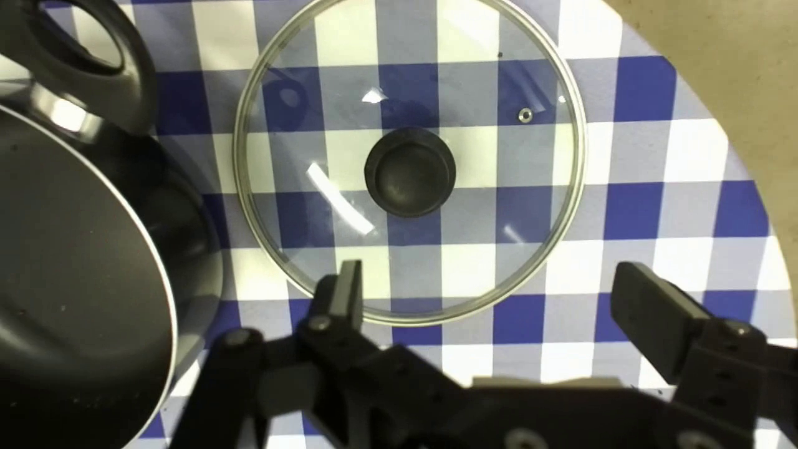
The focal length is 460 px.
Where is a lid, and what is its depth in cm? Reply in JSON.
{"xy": [411, 171], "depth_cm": 27.2}
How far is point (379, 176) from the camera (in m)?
0.28
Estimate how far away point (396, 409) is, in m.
0.08
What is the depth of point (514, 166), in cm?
32.5
